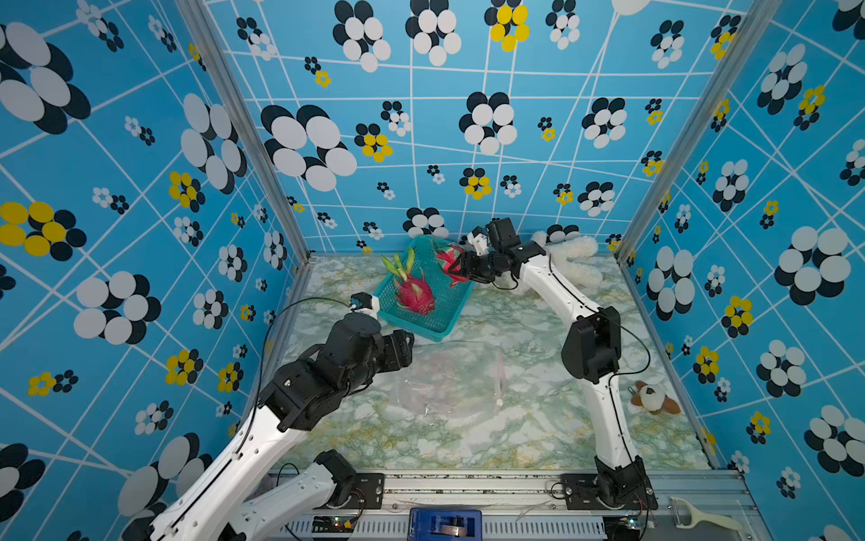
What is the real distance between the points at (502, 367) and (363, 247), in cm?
67.8
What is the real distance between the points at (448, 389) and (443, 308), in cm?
26.2
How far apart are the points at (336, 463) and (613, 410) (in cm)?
55.4
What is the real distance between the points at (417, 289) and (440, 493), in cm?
51.9
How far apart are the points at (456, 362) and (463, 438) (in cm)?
20.1
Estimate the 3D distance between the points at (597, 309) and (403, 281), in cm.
57.5
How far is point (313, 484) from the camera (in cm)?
60.4
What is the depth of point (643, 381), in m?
0.915
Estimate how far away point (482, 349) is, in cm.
97.8
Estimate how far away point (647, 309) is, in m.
1.120
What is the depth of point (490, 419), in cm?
85.9
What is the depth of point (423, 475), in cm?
78.3
